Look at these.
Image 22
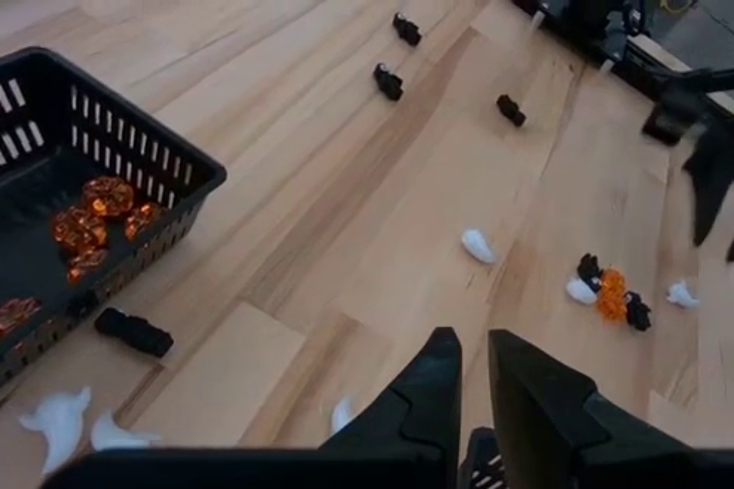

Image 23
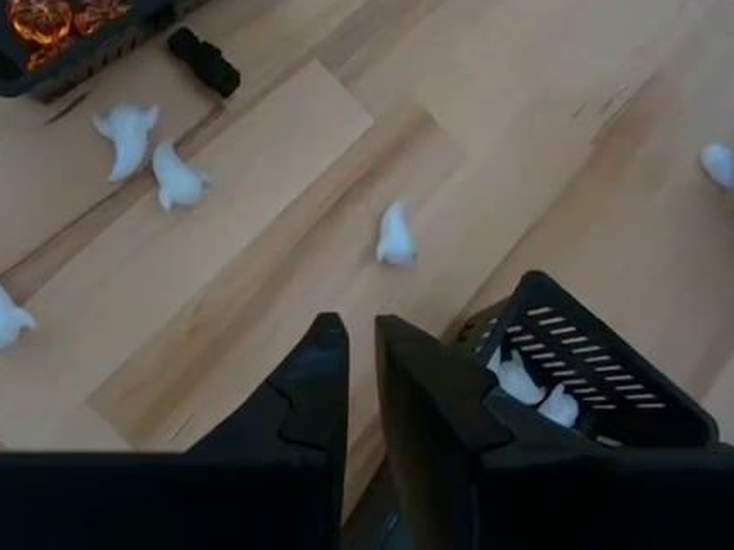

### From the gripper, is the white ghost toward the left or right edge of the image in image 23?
Left.

